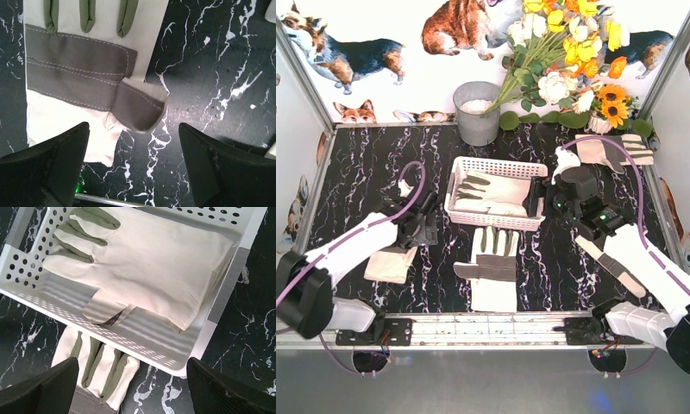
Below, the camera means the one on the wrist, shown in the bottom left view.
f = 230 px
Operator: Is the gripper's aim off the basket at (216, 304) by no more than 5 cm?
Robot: No.
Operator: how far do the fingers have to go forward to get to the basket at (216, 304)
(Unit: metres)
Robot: About 0.082 m.
